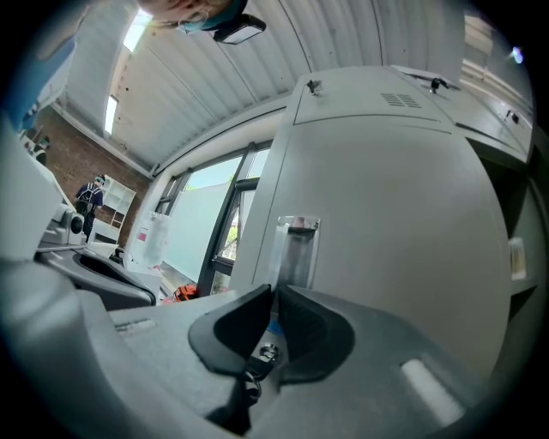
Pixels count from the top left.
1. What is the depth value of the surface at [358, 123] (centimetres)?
14.3 centimeters.
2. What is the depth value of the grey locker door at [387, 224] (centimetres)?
8.8 centimeters.
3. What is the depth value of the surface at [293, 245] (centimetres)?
12.1 centimeters.
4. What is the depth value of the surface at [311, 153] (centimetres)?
15.4 centimeters.
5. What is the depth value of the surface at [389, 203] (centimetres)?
9.2 centimeters.
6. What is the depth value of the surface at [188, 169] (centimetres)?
243.4 centimeters.
